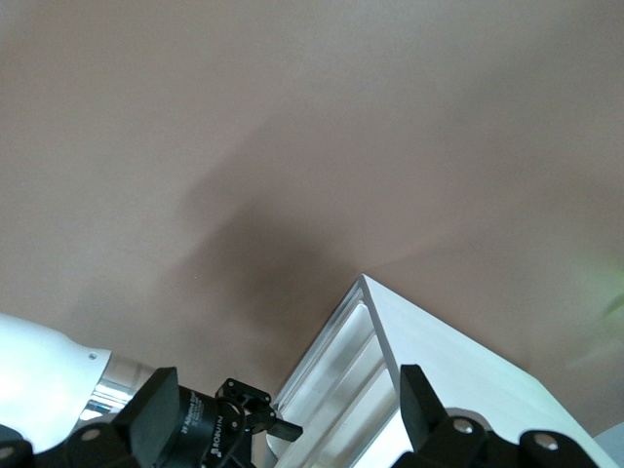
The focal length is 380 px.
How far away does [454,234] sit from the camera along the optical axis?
0.557m

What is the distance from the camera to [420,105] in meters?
0.504

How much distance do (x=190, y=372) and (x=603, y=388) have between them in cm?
69.9

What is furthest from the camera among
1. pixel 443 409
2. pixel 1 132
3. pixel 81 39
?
pixel 1 132

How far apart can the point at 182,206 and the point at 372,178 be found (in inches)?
10.85

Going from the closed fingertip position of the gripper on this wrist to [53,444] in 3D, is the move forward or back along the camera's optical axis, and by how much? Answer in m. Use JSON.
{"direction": "forward", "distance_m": 0.141}

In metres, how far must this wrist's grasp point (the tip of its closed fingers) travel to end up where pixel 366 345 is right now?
0.300

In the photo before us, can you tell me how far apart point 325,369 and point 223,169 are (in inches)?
12.31

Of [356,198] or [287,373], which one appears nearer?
[356,198]

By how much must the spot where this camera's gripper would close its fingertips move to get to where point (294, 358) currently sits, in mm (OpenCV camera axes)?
(-21, 142, 454)

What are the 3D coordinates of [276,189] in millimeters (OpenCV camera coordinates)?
(-54, -65, 538)

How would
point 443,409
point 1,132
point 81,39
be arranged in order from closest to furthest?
point 443,409 → point 81,39 → point 1,132

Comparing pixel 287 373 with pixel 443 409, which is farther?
pixel 287 373

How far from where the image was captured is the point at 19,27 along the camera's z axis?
0.477 m

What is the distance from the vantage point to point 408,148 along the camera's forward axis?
1.709 ft

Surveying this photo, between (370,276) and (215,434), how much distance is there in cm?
31.7

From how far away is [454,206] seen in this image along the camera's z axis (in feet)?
1.787

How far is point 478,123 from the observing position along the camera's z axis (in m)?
0.511

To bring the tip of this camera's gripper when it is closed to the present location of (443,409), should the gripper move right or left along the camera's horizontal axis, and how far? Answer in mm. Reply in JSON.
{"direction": "right", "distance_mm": 51}

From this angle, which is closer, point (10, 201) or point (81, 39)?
point (81, 39)

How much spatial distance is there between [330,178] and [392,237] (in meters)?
0.127

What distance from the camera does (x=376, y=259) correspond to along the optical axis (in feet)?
1.865

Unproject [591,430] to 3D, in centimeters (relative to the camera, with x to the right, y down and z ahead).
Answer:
(49.0, 34.5, 66.3)

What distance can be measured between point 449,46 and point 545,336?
472 mm

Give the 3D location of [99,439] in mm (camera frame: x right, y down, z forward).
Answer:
(-58, 55, 101)

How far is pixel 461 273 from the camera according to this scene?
1.885 ft

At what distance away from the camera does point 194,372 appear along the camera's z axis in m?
0.627
